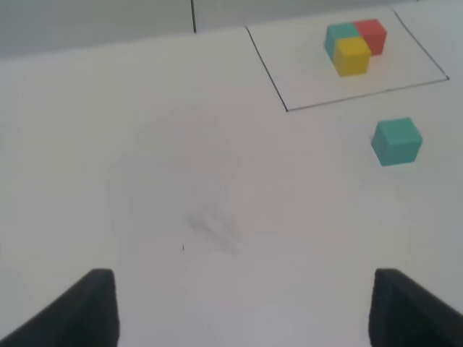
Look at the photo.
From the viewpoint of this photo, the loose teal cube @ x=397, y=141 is 51.8 centimeters away.
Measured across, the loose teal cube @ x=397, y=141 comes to 6.0 centimeters.
